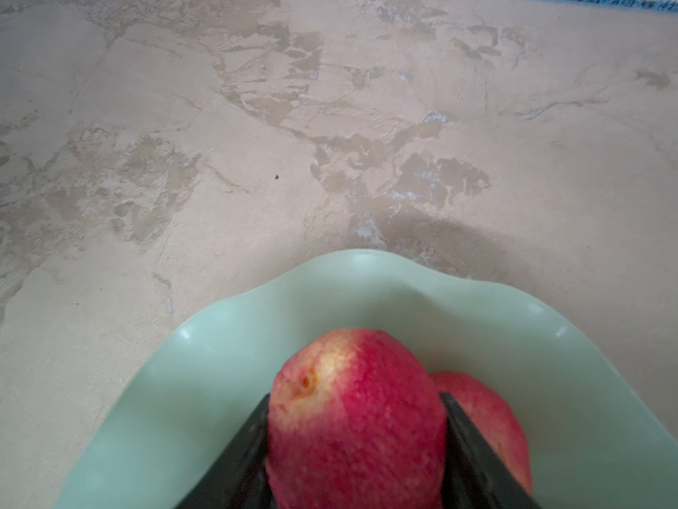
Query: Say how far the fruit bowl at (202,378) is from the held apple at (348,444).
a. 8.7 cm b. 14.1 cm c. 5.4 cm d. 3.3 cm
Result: a
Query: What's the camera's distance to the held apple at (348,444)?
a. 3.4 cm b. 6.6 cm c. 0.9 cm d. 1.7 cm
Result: b
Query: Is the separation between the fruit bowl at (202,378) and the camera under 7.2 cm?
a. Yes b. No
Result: b
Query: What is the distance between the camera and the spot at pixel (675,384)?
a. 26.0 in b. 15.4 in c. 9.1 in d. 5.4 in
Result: d
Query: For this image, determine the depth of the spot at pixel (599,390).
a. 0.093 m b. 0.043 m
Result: a
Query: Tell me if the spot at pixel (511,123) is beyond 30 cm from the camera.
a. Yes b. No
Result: b
